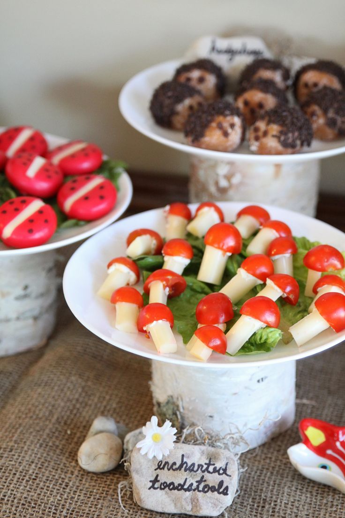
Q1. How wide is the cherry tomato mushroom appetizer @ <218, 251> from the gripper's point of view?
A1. 2.3 cm

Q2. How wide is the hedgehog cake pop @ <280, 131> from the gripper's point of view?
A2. 3.5 cm

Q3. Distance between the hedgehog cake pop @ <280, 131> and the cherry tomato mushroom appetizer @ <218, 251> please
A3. 12.1 cm

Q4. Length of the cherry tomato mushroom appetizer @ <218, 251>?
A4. 4.3 cm

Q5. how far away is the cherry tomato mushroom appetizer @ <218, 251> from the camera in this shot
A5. 63.6 cm

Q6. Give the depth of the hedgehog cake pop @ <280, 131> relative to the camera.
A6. 70.1 cm

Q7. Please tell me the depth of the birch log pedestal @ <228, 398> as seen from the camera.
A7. 62.2 cm

